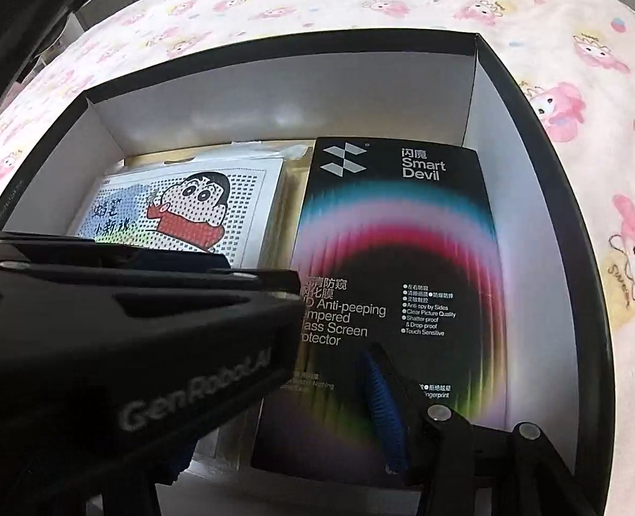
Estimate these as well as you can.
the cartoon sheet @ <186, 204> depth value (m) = 0.183
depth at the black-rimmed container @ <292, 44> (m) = 0.162
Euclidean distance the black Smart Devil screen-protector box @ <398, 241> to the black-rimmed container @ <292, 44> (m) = 0.129
